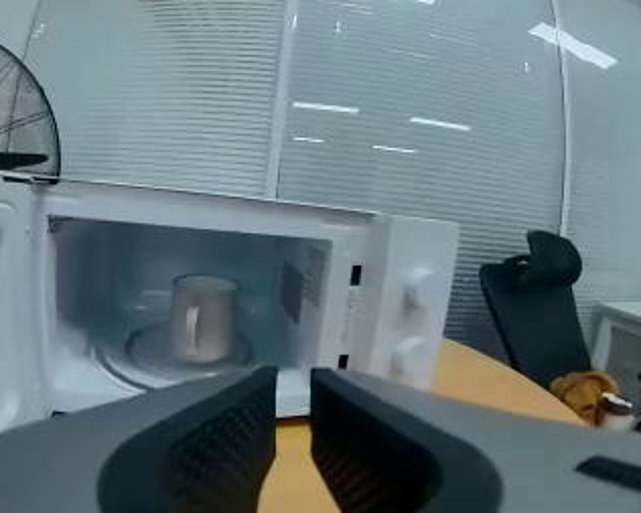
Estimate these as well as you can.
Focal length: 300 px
Checking: how far is the cup at pixel <203, 315> from my camera right now in inches? Round it.
13 in
distance from camera to point <39, 1> in inches? Round it.
27 in
So how far is the cup at pixel <203, 315> from point <274, 264> in inches? Round it.
9 in
How far is point <157, 142> from me, looking through this camera in inches? Round it.
34 in
does the camera sit more than 20 in from point <305, 365>
no
